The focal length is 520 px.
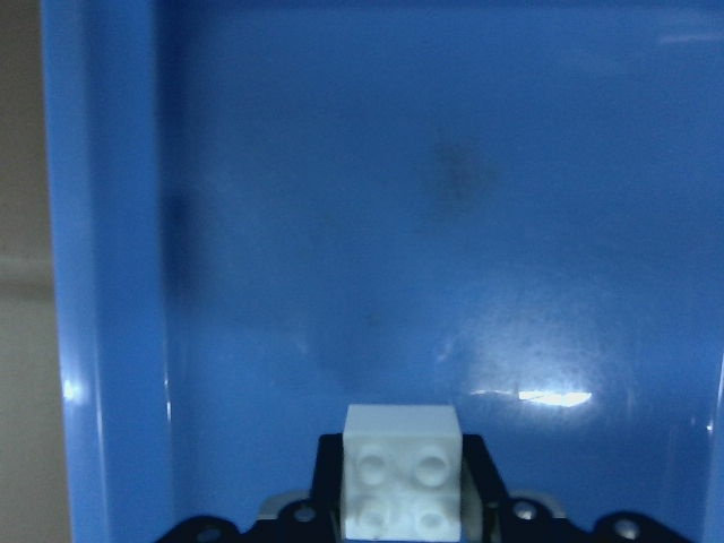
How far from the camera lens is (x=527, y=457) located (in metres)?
0.199

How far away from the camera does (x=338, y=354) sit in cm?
19.0

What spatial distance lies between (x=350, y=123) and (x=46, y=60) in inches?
3.82

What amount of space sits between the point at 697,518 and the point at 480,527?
10.7 cm

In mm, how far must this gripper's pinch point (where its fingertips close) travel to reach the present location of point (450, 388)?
41

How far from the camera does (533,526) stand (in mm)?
107

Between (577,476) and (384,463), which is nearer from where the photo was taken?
(384,463)

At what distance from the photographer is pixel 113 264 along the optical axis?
0.582 feet

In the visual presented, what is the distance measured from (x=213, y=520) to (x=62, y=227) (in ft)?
0.371

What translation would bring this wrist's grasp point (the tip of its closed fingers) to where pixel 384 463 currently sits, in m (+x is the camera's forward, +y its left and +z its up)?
(-0.017, 0.007, 0.006)

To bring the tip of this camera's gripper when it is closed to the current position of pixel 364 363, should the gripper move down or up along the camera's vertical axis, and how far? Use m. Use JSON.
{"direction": "up", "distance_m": 0.025}

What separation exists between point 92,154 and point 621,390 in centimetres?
20.3

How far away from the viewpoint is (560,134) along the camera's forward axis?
18.0 centimetres

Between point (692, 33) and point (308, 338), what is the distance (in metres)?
0.166

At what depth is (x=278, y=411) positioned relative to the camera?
7.60 inches

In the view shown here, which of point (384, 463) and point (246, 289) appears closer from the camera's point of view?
point (384, 463)

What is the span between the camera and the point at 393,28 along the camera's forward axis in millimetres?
174

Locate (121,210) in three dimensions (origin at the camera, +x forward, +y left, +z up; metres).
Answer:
(0.176, 0.082, 0.021)

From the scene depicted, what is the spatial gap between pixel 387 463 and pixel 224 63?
13.6 centimetres

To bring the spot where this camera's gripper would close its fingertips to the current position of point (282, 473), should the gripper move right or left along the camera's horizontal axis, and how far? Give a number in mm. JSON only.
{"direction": "left", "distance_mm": 44}

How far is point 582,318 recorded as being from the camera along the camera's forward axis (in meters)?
0.190

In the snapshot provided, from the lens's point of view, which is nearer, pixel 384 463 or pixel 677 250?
pixel 384 463

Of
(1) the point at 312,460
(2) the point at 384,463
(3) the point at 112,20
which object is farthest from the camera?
(1) the point at 312,460

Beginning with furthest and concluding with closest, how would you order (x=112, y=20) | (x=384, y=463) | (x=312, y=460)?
(x=312, y=460) > (x=112, y=20) > (x=384, y=463)

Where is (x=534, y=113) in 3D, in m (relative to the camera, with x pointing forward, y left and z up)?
(0.179, -0.058, 0.055)

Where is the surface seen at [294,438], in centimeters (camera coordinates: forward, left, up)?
(19.5, 2.6, -6.1)

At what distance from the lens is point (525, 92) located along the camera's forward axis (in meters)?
0.178
